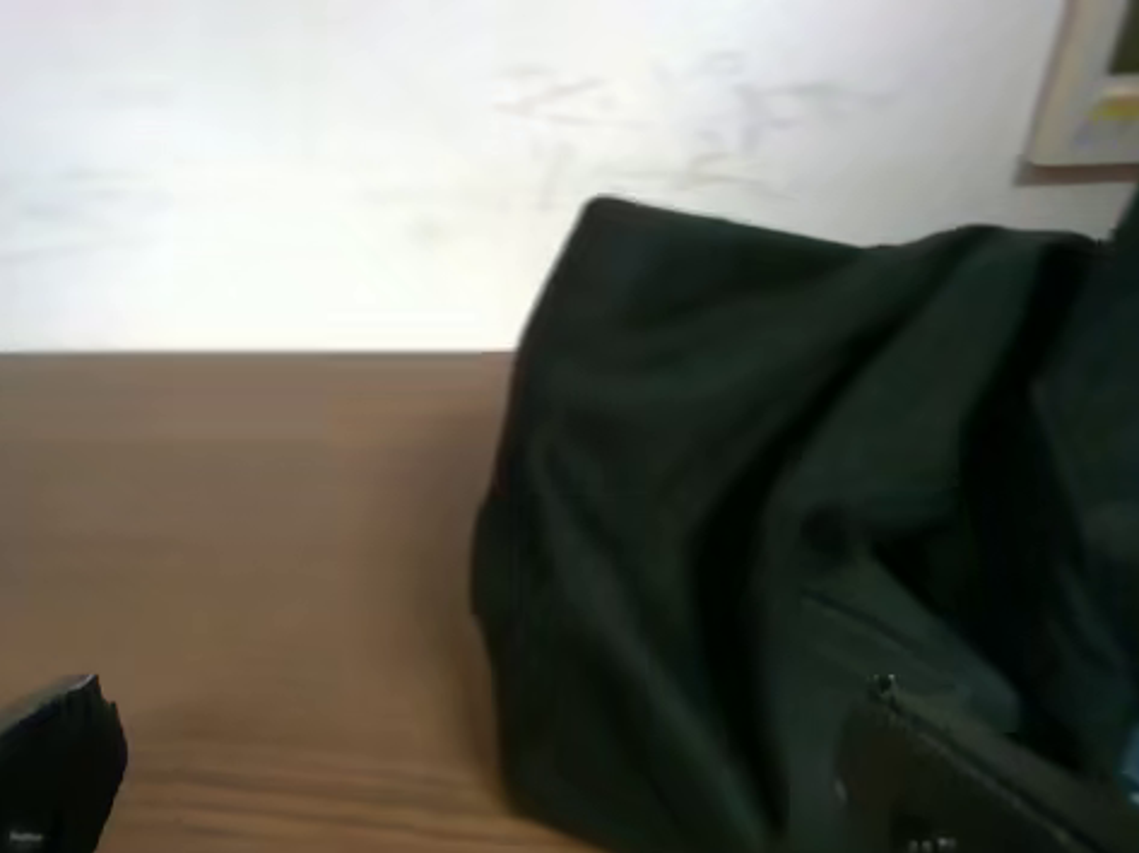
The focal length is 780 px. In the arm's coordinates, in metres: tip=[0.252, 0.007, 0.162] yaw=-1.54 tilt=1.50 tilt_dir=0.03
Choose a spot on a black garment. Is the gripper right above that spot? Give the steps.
Black garment: pixel (875, 459)
Spot straight below the gripper: below the picture
Gap right in the picture: about 0.116 m
Gap up in the picture: about 0.132 m
Picture right, in the arm's axes = (cos(yaw), sin(yaw)) = (cos(-1.54), sin(-1.54)) = (0.031, -1.000)
Picture up, in the arm's axes = (-sin(yaw), cos(yaw)) = (1.000, 0.031)
Move = gap right * picture right + gap up * picture up = 0.116 * (0.031, -1.000) + 0.132 * (1.000, 0.031) = (0.136, -0.112) m
Goal = tip + move = (0.252, 0.007) + (0.136, -0.112) = (0.388, -0.105) m
Distance to move = sqrt(0.136^2 + (-0.112)^2) = 0.176 m
Lined up (within 0.02 m)? 0.176 >= 0.02, so no
